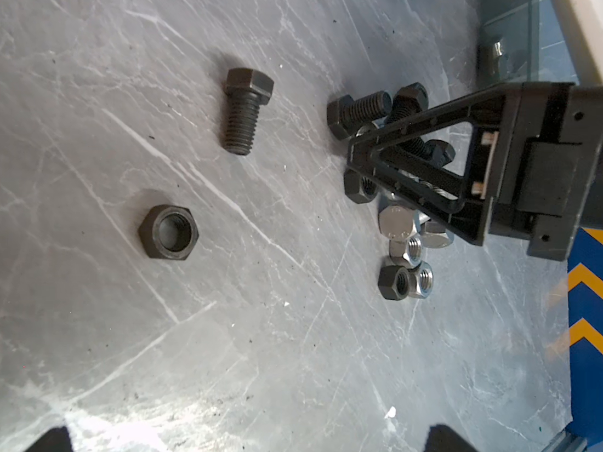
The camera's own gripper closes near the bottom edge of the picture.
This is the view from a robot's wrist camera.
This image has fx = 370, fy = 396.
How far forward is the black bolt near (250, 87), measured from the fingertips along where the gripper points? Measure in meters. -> 0.113
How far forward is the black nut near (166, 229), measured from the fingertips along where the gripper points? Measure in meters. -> 0.077
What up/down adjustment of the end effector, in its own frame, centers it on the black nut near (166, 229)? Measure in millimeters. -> 22 up
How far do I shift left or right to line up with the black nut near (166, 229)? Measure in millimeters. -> 33 to the left
